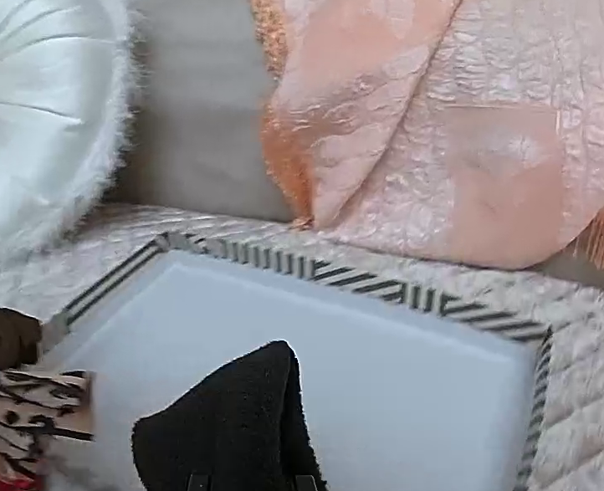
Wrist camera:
(1) Is the point at <34, 258> farther from the camera than the point at <149, 346>, or is it the other way around?
Solution: the point at <34, 258>
(2) Which sits closer to the camera, the point at <142, 18> or the point at <171, 292>, in this frame?
Solution: the point at <171, 292>
(3) If I drew a straight line from the point at <34, 258> to the point at <339, 15>, how long would it be?
Solution: 0.398 m
(4) what is distance of the point at <339, 15> to the camera
Solution: 0.427 m
